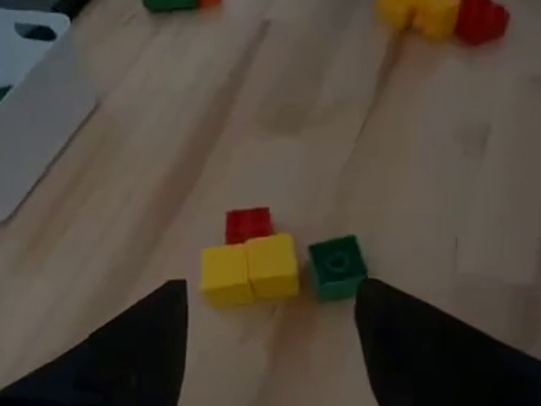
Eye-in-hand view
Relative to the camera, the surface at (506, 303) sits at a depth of 28.3 centimetres.
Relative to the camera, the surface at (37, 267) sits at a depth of 34.9 centimetres.
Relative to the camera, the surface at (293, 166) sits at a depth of 37.1 centimetres.
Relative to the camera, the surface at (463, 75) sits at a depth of 40.3 centimetres.
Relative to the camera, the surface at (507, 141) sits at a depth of 35.5 centimetres.
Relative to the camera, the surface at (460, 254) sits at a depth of 30.6 centimetres.
